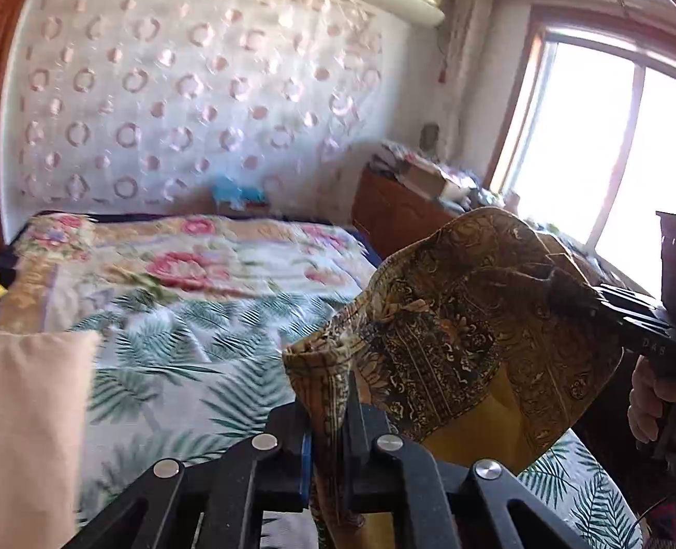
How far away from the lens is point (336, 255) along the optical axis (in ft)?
4.251

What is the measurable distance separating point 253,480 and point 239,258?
104.3 cm

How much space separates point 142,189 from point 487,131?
212.2 cm

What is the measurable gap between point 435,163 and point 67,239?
1.980 m

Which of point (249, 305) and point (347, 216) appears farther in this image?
point (347, 216)

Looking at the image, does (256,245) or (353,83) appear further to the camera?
(353,83)

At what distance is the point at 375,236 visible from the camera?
2086mm

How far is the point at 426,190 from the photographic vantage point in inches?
68.80

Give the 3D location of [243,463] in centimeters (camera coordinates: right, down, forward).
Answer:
(-2.2, 4.5, 6.4)

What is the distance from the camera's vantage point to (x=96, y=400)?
0.644 feet

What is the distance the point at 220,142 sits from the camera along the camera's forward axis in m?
1.663

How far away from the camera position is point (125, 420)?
0.641ft

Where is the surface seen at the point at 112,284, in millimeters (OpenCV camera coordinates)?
(-610, 14, 713)

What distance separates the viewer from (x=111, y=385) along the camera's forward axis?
215mm

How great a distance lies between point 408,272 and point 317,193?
198.6 cm

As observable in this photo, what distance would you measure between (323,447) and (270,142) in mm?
1954

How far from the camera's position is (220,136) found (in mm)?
1646

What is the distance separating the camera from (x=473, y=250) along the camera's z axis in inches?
7.12

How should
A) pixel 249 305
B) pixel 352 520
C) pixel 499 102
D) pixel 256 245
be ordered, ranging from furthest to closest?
1. pixel 499 102
2. pixel 256 245
3. pixel 249 305
4. pixel 352 520

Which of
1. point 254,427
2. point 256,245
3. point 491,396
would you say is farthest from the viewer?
point 256,245

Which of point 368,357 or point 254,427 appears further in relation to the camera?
point 254,427

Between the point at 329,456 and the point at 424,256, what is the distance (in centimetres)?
13.7

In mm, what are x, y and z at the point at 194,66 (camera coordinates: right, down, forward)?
(-753, -1154, 1345)
